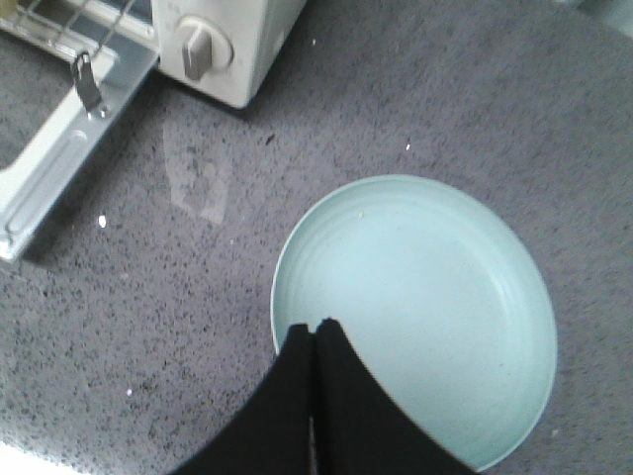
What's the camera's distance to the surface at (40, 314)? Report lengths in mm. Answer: 293
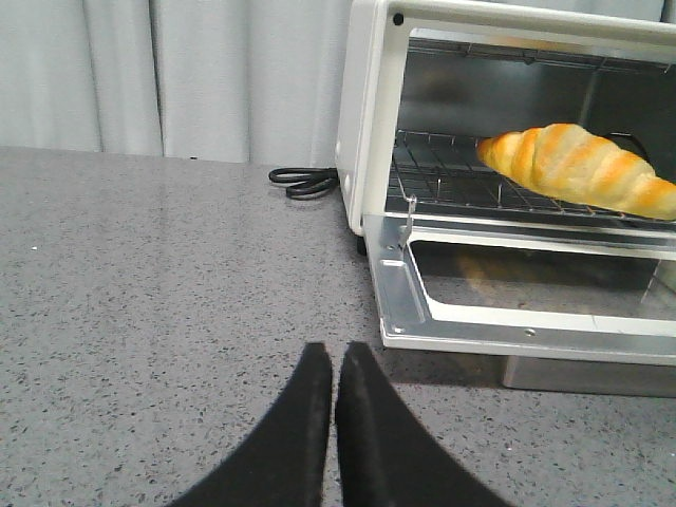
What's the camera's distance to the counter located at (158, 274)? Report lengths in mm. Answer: 381
